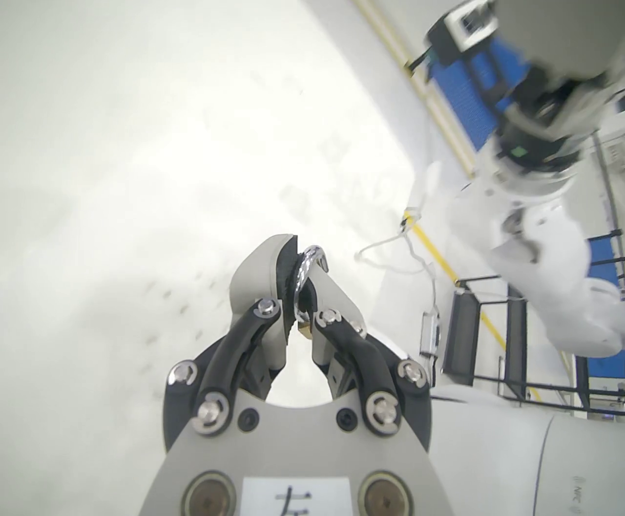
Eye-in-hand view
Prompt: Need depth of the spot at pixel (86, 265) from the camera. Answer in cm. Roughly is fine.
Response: Close to 16 centimetres.

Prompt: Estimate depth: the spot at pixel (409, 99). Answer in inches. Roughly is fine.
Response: About 82 inches.

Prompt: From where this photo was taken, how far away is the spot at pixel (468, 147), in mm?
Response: About 2384 millimetres.

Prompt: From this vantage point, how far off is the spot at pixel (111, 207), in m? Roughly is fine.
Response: Roughly 0.17 metres.

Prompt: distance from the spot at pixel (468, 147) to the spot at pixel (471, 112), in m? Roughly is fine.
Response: Roughly 0.37 metres.

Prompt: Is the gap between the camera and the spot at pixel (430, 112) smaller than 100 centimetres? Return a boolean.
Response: False

